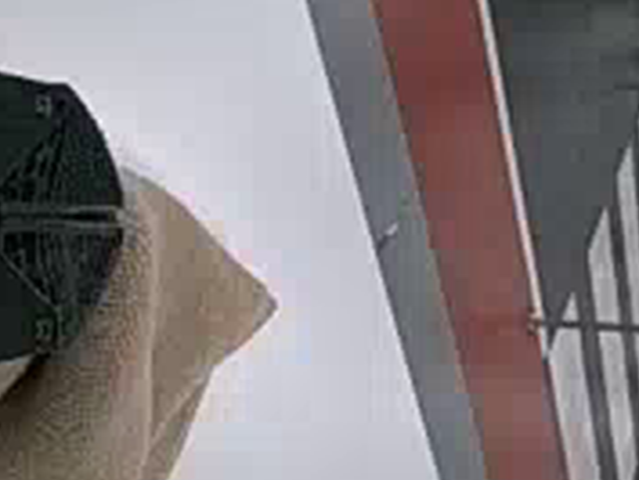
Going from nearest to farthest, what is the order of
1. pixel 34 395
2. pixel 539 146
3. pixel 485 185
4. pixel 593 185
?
pixel 34 395 < pixel 485 185 < pixel 539 146 < pixel 593 185

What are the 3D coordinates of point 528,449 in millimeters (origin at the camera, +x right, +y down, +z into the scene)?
(960, 956, 3529)

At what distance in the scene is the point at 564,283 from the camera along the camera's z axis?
402.7 centimetres

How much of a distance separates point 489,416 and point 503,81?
1378mm

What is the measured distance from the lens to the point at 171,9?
406mm

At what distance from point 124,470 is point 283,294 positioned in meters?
0.275

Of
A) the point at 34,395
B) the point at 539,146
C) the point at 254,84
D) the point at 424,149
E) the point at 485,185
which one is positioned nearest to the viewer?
the point at 34,395

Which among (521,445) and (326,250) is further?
(521,445)

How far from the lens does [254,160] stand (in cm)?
46.7

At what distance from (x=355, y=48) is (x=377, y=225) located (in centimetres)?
50.5

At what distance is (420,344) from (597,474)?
9.252 ft

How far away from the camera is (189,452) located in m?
0.424

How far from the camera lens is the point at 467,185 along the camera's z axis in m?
2.871

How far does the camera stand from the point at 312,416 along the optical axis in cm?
52.2

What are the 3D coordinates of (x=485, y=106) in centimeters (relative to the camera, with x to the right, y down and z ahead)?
(65.9, -52.9, 303.8)

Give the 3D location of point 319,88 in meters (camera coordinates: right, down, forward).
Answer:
(0.001, -0.101, 0.521)

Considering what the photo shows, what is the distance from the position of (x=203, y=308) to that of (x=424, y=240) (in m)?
2.206

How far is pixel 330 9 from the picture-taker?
6.669ft

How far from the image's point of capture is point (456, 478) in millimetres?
2810

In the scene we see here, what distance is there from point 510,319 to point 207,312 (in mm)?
3084

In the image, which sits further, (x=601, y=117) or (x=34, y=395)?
(x=601, y=117)

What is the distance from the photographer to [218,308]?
0.383m

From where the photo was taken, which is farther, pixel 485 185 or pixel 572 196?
pixel 572 196
